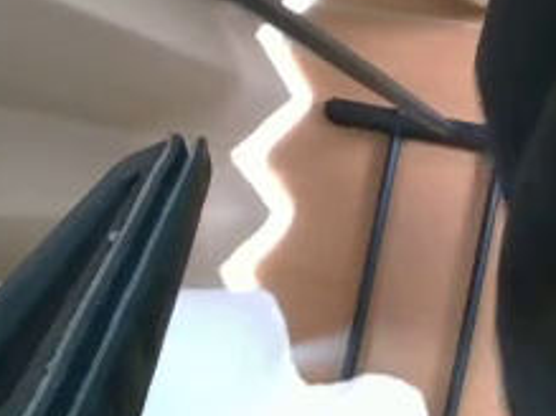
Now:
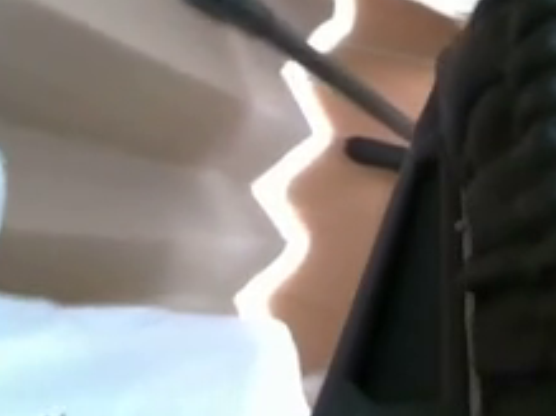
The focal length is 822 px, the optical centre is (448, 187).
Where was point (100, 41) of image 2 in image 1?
[63, 11]
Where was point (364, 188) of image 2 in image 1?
[346, 151]
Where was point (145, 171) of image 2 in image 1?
[121, 144]
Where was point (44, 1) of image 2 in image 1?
out of view
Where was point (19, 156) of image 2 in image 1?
out of view
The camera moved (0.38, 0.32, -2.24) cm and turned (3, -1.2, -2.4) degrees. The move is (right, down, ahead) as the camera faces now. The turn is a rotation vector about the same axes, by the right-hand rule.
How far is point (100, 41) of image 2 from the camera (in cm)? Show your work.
Match in image 1: (63, 11)
Lens distortion: small
Corrected for the turn = (63, 11) rotated by (-3, 1.2, 2.4) degrees = (94, 42)
Shift in x = 94 − 100 = -6 px, too small to triangulate
Depth ≈ 76.1 cm
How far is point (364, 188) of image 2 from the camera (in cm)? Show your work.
Match in image 1: (346, 151)
Lens distortion: small
Corrected for the turn = (346, 151) rotated by (-3, 1.2, 2.4) degrees = (364, 190)
Shift in y = 190 − 188 = 2 px, too small to triangulate
Depth ≈ 129.5 cm
